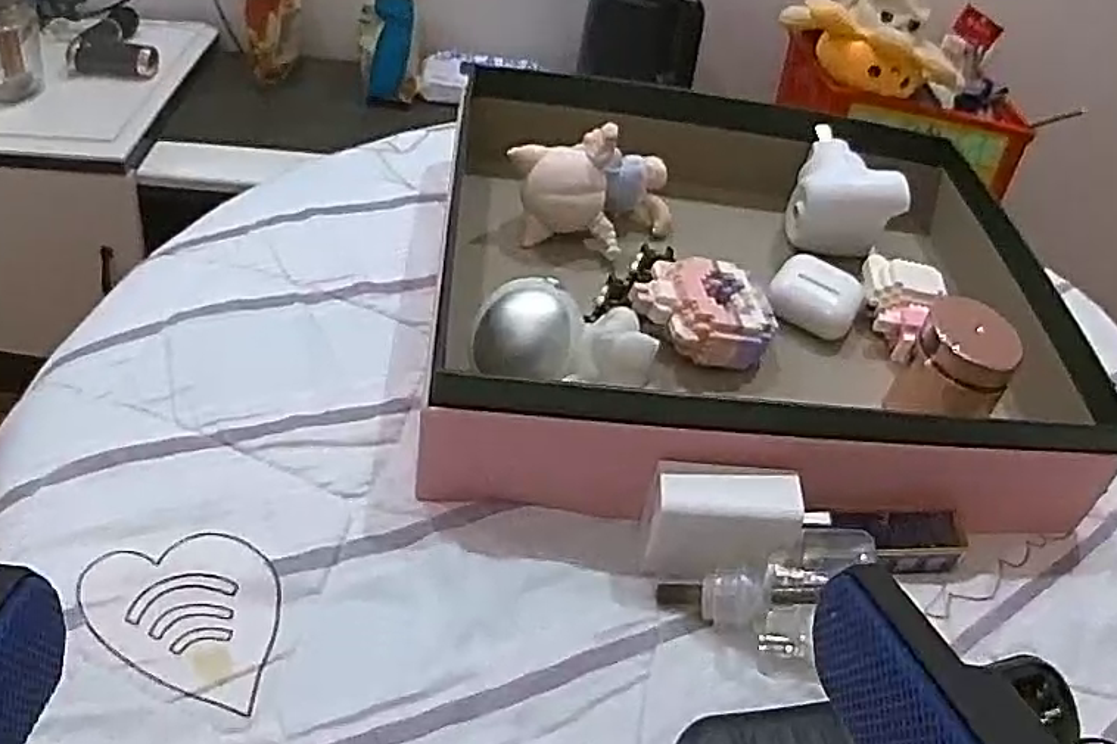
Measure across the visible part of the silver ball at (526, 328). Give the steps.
True size ~ 3.7 cm
Edges: (475, 328), (576, 328)
Apparent size = 576 - 475 = 101 px
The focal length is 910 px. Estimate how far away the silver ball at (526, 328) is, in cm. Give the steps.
Depth = focal length * true size / apparent size = 910 * 3.7 / 101 = 33.3 cm
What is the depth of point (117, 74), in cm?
112.7
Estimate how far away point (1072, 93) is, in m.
1.199
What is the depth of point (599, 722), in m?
0.246
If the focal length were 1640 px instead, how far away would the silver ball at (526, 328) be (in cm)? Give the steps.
Depth = focal length * true size / apparent size = 1640 * 3.7 / 101 = 60.1 cm
